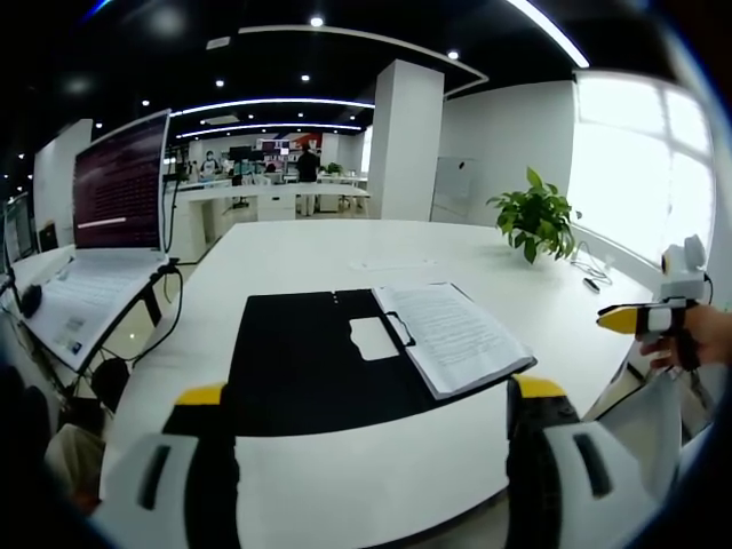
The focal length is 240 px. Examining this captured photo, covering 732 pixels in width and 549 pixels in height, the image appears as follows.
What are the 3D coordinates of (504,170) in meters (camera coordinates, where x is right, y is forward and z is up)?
(1.750, 2.529, 1.330)

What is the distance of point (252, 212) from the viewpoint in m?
4.388

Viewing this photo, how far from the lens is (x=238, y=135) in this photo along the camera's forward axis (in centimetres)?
525.7

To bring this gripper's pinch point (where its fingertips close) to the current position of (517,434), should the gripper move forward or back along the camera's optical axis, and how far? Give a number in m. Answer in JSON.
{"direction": "back", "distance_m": 0.054}

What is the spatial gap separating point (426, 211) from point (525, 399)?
3274mm

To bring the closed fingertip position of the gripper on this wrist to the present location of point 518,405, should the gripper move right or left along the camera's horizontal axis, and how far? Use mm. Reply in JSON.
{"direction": "right", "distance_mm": 58}

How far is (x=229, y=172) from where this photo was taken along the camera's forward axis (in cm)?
469.6

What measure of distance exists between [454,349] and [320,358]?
8.22 inches

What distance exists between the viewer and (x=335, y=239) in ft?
2.845

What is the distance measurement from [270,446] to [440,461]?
18.6 centimetres

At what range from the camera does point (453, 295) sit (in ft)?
1.727

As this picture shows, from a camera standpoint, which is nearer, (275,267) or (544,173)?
(275,267)

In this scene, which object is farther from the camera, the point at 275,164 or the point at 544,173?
the point at 275,164

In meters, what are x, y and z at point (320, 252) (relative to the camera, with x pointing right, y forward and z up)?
(-0.149, 0.740, 0.070)

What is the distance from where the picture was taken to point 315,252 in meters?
0.736

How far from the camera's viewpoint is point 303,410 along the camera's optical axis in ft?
0.823

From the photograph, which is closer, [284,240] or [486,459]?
[486,459]

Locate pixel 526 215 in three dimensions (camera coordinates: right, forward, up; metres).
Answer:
(0.609, 0.765, 0.227)

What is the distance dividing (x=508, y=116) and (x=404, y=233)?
2.851 metres

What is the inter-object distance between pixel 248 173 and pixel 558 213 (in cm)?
568.2

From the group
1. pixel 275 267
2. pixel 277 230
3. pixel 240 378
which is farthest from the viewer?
pixel 277 230

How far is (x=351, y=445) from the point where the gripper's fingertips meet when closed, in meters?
0.164

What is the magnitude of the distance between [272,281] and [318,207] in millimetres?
4613

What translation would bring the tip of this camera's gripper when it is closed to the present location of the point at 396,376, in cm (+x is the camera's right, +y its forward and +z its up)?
(3.5, 20.0, -8.5)

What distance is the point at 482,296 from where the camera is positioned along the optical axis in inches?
21.74

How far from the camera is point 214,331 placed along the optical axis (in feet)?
1.156

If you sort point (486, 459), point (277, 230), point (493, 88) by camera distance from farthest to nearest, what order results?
1. point (493, 88)
2. point (277, 230)
3. point (486, 459)
